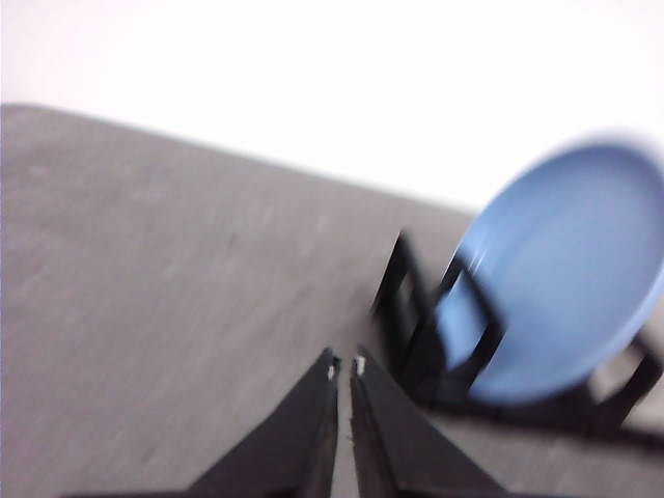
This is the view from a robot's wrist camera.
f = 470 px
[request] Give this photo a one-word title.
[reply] Dishrack
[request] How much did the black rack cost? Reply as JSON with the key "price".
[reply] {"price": "can't tell from the photo"}
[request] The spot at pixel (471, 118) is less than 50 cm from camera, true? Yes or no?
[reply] no
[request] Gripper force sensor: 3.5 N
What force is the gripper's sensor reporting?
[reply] 3.5 N
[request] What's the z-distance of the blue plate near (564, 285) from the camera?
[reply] 34.1 cm
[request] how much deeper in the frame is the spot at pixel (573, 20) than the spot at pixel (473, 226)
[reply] 21.1 cm
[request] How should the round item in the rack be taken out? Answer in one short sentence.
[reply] Grip it by its rim and lift it gently clear of the rack.
